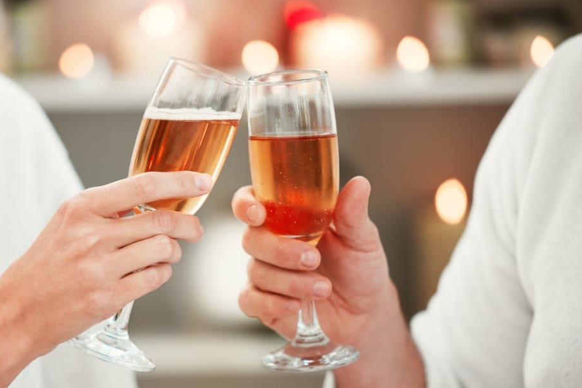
* **physical length of the champagne flute at (167, 147):** 19 cm
* **the champagne flute at (167, 147) - width:** 5 cm
* **distance camera to the champagne flute at (167, 147):** 64 cm
